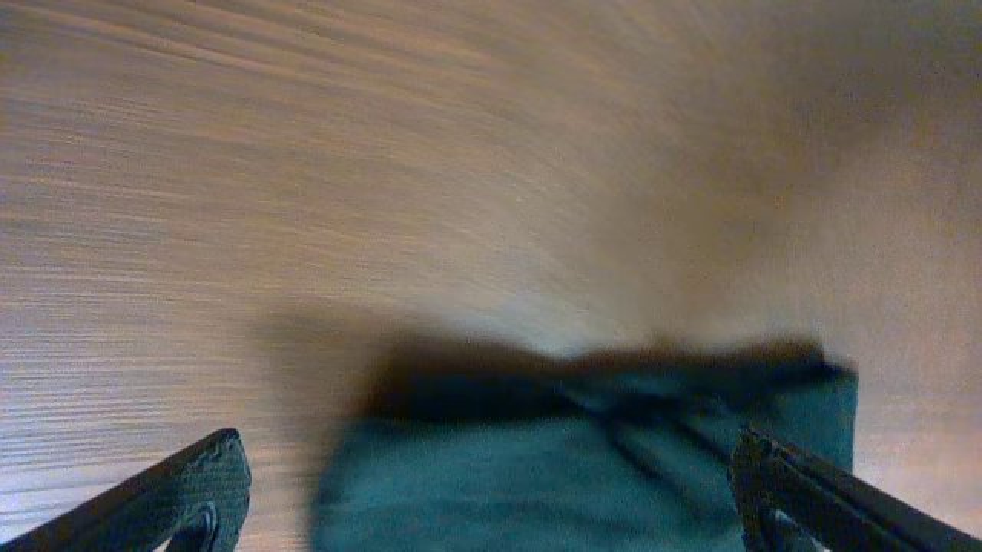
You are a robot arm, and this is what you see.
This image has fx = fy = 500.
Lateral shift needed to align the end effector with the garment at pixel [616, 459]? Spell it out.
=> Right six centimetres
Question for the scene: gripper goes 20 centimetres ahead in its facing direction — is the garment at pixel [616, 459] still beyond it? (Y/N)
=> N
